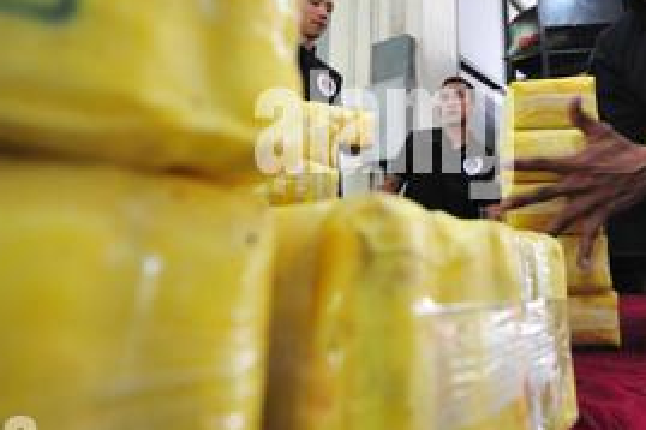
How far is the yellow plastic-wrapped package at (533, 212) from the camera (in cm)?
106.6
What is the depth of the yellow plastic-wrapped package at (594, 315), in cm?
101.5
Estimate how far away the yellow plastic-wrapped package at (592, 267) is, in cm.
100.9
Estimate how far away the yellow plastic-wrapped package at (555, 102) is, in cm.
122.6
